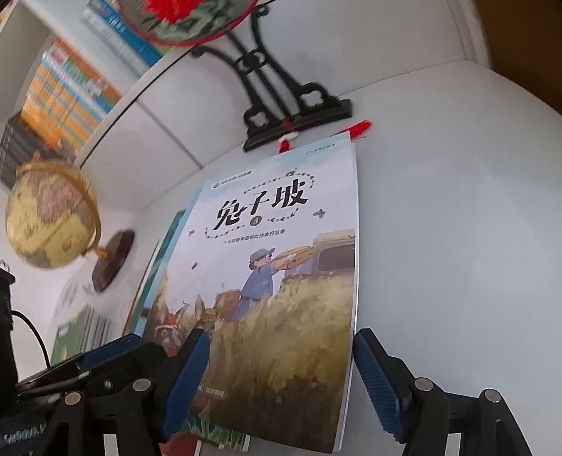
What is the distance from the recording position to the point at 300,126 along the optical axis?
0.974ft

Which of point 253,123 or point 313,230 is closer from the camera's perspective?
point 313,230

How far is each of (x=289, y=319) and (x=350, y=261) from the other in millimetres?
46

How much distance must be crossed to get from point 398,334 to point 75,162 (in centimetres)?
56.8

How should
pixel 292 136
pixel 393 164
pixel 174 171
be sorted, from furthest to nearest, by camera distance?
1. pixel 174 171
2. pixel 292 136
3. pixel 393 164

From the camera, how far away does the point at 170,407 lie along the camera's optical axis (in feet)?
0.190

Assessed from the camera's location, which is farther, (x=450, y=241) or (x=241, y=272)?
(x=241, y=272)

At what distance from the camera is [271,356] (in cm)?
12.1

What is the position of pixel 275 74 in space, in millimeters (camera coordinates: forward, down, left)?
(274, -191, 6)

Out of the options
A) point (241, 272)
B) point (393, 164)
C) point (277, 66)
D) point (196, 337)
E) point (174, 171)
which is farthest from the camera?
point (174, 171)

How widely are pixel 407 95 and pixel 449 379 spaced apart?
29.4 cm

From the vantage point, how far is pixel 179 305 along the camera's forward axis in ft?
0.592

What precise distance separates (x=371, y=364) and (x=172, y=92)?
40.1 centimetres

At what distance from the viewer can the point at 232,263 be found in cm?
17.9

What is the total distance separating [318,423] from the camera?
8.8cm

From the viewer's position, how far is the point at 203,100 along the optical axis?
0.337m

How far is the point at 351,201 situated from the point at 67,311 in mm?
723

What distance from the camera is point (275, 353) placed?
12.1 cm

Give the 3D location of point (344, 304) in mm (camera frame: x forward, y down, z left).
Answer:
(121, 37, -32)

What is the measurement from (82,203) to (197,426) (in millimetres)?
360

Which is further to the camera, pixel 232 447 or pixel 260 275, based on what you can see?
pixel 260 275

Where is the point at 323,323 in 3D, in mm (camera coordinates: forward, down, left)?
(120, 47, -22)

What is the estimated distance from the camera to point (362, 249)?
159 mm
